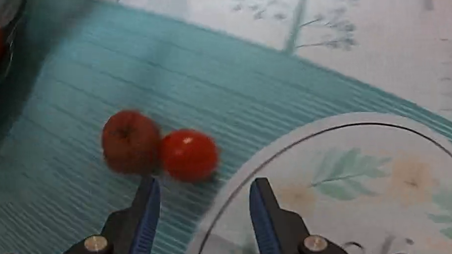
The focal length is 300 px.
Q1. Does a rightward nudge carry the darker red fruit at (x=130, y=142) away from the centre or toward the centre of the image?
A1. toward the centre

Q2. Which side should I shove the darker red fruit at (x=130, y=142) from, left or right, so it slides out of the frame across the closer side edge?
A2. right

